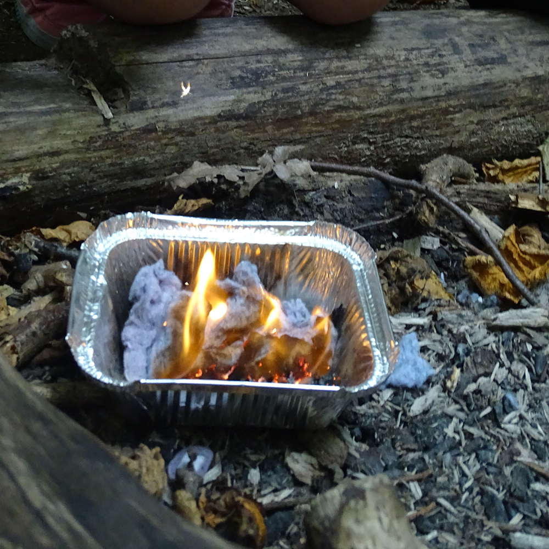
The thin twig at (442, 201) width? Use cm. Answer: 0.6 centimetres
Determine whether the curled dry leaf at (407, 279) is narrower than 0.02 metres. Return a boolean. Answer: false
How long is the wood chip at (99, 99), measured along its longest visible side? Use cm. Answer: 3.2 centimetres
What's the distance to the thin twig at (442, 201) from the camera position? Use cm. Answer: 57.5 centimetres
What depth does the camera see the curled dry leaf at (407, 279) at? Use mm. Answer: 545 millimetres
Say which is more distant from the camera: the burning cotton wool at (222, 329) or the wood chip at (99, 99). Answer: the wood chip
